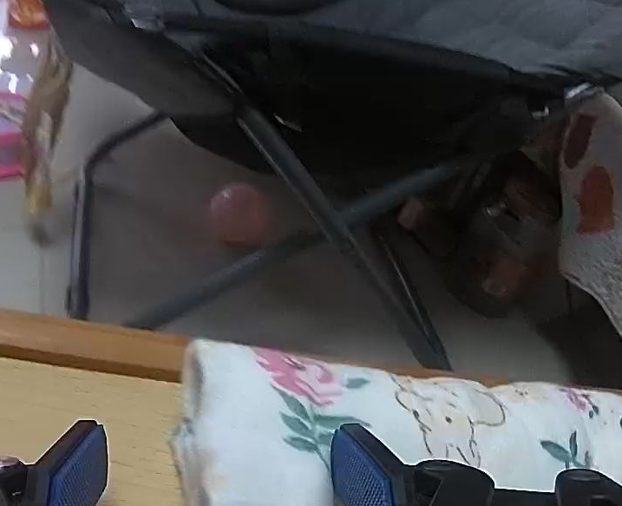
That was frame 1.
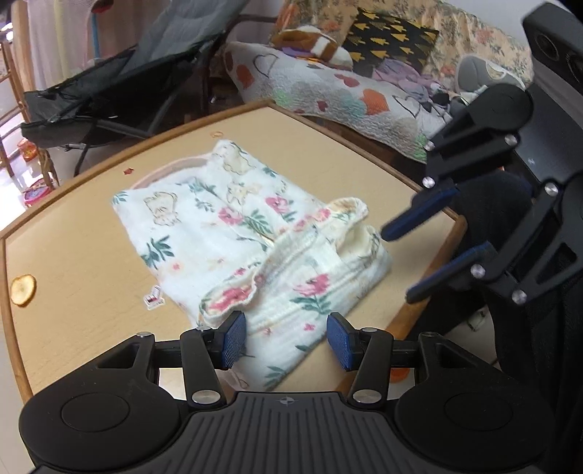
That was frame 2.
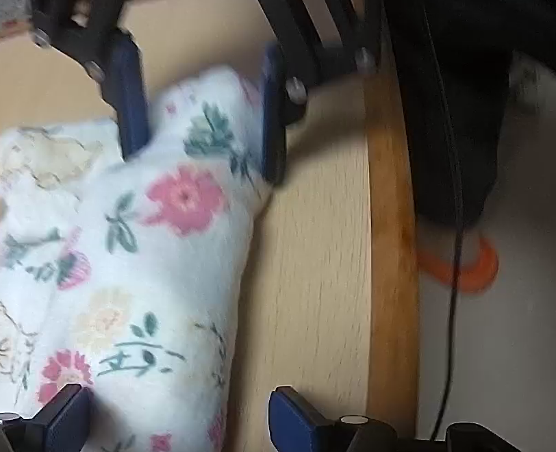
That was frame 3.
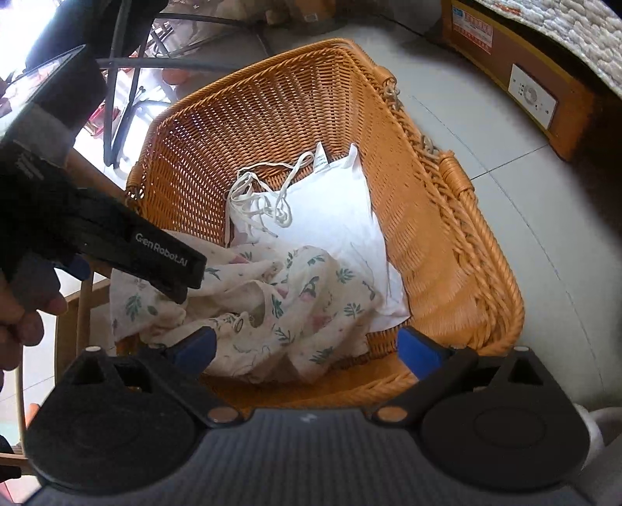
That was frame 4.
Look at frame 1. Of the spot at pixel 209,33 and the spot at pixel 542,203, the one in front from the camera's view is the spot at pixel 209,33.
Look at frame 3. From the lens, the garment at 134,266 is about 6.8 inches away.
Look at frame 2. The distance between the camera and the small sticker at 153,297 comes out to 7.8 inches.
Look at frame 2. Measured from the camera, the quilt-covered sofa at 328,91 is 32.2 inches away.
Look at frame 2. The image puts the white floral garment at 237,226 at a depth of 8.1 inches.
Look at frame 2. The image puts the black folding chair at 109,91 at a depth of 18.8 inches.
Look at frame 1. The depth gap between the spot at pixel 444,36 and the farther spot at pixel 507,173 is 10.3 inches.
